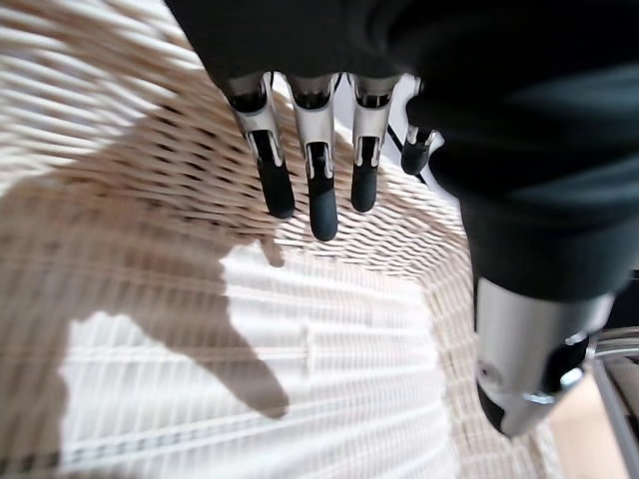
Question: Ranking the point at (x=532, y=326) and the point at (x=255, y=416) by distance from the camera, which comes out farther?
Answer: The point at (x=255, y=416), I'd say.

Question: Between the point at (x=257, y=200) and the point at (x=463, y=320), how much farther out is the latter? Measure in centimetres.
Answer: The point at (x=463, y=320) is farther by 11.4 cm.

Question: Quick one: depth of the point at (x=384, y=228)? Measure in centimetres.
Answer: Maybe 21.5 cm.

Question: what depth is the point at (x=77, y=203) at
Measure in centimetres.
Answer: 12.8 cm from the camera.

